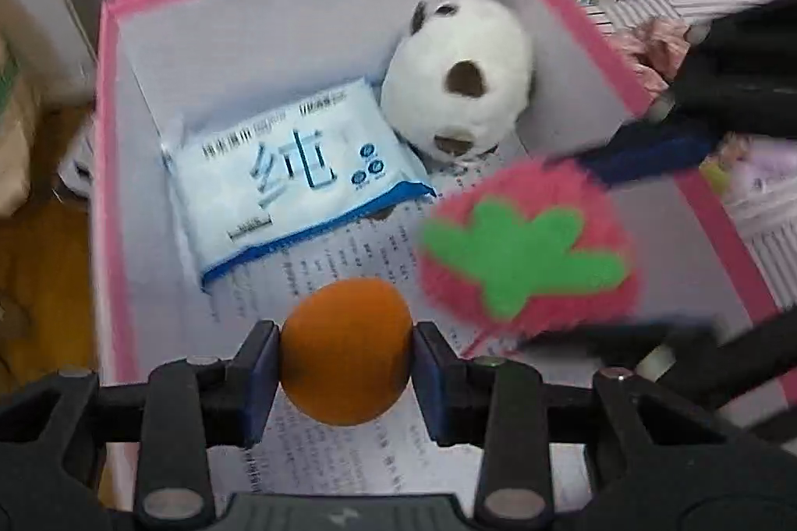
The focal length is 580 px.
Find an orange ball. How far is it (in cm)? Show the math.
Position in the image: (347, 337)
Endpoints: (346, 281), (346, 425)
Apparent span = 425 - 281 = 144 px
Physical span: about 4.0 cm
Depth = focal length * physical span / apparent span = 580 * 4.0 / 144 = 16.1 cm
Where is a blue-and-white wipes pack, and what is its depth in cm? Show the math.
Position in the image: (317, 164)
Endpoints: (184, 217), (395, 134)
Apparent span = sqrt((395 - 184)^2 + (217 - 134)^2) = 227 px
Physical span: about 11.3 cm
Depth = focal length * physical span / apparent span = 580 * 11.3 / 227 = 28.9 cm
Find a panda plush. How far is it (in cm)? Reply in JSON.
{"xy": [455, 90], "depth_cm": 24.9}
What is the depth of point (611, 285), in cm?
13.5
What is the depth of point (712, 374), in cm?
10.2
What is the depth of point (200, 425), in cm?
8.4
